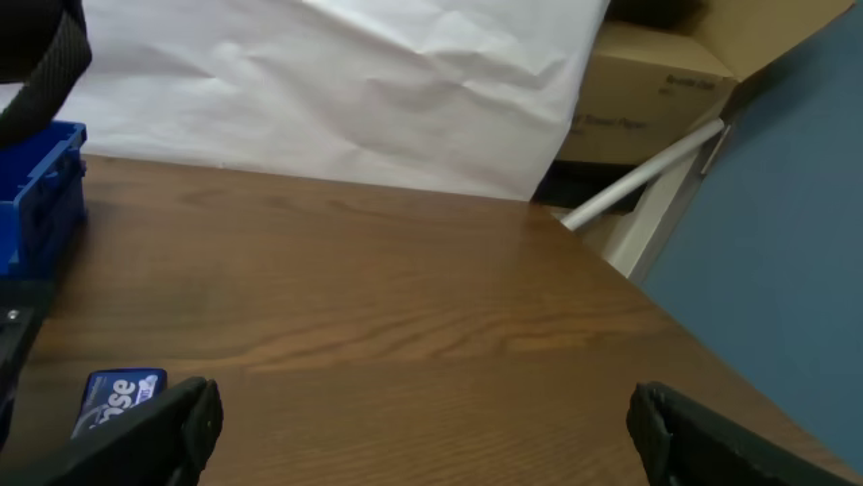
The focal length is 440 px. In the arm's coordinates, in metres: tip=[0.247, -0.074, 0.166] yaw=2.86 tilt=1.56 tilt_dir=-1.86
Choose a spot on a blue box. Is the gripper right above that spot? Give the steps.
Blue box: pixel (43, 211)
Going straight down, the gripper lands: below the image
Offset right in the image ≈ -0.253 m
Offset up in the image ≈ 0.207 m
Image right, in the arm's axes = (cos(yaw), sin(yaw)) = (cos(2.86), sin(2.86)) = (-0.961, 0.278)
Image up, in the arm's axes = (-sin(yaw), cos(yaw)) = (-0.278, -0.961)
Move = offset right × image right + offset up × image up = -0.253 × (-0.961, 0.278) + 0.207 × (-0.278, -0.961) = (0.186, -0.269) m
Target = tip + move = (0.247, -0.074) + (0.186, -0.269) = (0.433, -0.343) m
Distance to move = √(0.186² + (-0.269)²) = 0.327 m
Lined up (within 0.02 m)? 0.327 ≥ 0.02, so no
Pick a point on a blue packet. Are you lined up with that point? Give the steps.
Blue packet: pixel (117, 389)
Going straight down, the gripper lands: below the image
Offset right in the image ≈ -0.142 m
Offset up in the image ≈ 0.102 m
Image right, in the arm's axes = (cos(yaw), sin(yaw)) = (cos(2.86), sin(2.86)) = (-0.961, 0.278)
Image up, in the arm's axes = (-sin(yaw), cos(yaw)) = (-0.278, -0.961)
Move = offset right × image right + offset up × image up = -0.142 × (-0.961, 0.278) + 0.102 × (-0.278, -0.961) = (0.108, -0.137) m
Target = tip + move = (0.247, -0.074) + (0.108, -0.137) = (0.355, -0.211) m
Distance to move = √(0.108² + (-0.137)²) = 0.174 m
Lined up (within 0.02 m)? 0.174 ≥ 0.02, so no
